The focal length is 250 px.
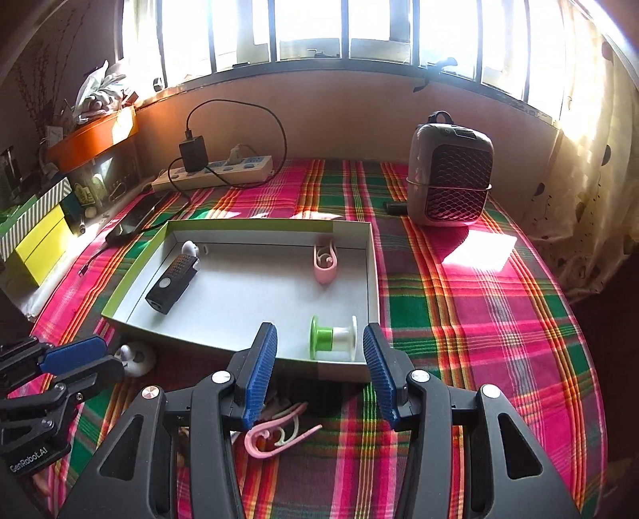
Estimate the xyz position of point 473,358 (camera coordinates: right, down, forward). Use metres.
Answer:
(0.129, 0.075, 0.163)

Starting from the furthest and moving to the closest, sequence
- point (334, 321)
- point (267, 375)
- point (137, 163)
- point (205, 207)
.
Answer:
point (137, 163)
point (205, 207)
point (334, 321)
point (267, 375)

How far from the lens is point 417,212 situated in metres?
0.277

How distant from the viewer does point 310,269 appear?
0.240 m

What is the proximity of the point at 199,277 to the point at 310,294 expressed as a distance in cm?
11.9

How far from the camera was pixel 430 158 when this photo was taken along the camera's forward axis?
0.229 meters

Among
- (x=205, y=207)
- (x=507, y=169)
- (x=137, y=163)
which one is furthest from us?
(x=137, y=163)

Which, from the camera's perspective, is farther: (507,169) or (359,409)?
(507,169)

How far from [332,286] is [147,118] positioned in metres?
0.617

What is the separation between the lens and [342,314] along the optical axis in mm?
202

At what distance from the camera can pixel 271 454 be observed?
11.1 centimetres

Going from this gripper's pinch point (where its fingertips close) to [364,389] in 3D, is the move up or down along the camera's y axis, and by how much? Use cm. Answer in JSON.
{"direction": "down", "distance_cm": 4.9}

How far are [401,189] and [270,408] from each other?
0.366 metres

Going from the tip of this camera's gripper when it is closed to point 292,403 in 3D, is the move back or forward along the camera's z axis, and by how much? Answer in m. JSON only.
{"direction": "forward", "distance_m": 0.021}

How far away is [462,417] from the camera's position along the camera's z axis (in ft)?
0.199

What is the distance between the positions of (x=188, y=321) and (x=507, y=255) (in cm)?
37.7

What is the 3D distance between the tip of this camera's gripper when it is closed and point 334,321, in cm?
6.9

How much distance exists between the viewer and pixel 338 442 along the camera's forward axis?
130 millimetres

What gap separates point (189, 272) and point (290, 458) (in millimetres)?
188

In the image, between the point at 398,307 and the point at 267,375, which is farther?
the point at 398,307

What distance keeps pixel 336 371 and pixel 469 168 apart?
258mm

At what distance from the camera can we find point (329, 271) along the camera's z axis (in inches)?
8.56

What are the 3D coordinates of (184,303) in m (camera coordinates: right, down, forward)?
(-0.129, 0.034, 0.212)

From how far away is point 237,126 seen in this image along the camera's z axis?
446mm

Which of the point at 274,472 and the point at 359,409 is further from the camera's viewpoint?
the point at 359,409

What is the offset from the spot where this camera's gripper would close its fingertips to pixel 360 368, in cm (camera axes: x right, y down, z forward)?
(2.5, 2.6, 1.2)

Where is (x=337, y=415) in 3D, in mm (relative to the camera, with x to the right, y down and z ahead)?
(13, 99, 144)
